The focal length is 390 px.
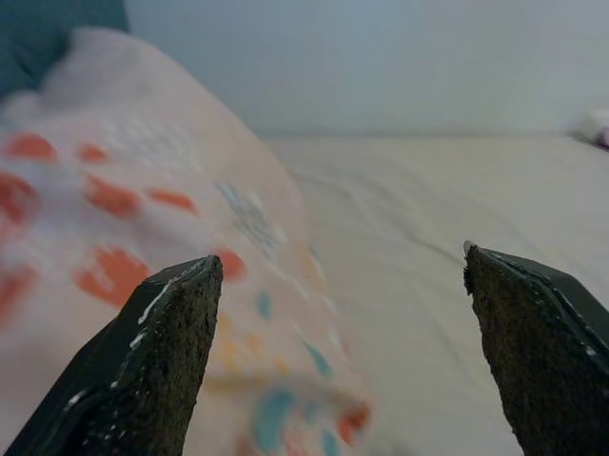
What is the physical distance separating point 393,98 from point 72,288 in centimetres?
87.5

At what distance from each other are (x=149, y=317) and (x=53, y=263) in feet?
0.371

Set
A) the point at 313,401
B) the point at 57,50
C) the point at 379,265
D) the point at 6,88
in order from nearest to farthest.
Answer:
the point at 313,401 → the point at 6,88 → the point at 57,50 → the point at 379,265

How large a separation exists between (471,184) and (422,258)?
0.308 metres

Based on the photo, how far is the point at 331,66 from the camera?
2.782ft

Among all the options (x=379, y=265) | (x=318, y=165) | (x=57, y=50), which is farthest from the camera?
(x=318, y=165)

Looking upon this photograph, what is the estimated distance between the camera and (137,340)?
0.064 metres

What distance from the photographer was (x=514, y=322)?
80 mm

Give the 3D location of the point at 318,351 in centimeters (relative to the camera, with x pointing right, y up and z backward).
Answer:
(0.7, -7.6, -23.8)

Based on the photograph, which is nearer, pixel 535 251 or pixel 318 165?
pixel 535 251

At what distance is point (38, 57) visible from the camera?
359 millimetres

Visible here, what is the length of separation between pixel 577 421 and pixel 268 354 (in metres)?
0.146

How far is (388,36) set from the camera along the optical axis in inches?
32.84

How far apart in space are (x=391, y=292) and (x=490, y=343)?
40.7cm

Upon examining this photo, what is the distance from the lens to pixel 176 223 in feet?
0.662

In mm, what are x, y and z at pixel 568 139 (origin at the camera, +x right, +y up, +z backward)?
(676, 234, -985)

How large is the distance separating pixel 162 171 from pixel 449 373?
1.117 ft

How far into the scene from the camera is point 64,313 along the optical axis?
5.62 inches

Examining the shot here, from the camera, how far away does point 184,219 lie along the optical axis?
0.208 m

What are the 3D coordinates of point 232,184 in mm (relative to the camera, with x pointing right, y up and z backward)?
(-55, 33, -282)

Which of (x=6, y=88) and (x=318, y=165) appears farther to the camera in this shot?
(x=318, y=165)

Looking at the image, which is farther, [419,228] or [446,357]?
[419,228]

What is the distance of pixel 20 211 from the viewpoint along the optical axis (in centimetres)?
16.2
